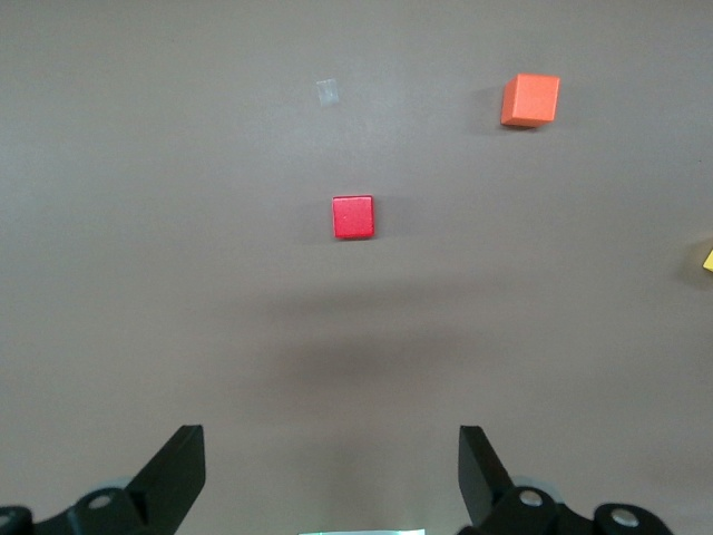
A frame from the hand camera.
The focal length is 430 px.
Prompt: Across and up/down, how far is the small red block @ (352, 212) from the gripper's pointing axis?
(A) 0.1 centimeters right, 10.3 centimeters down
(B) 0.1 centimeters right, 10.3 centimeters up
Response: B

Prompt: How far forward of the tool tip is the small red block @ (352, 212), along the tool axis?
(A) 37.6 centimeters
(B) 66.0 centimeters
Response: A

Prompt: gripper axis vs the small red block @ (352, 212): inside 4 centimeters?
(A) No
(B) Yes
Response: A

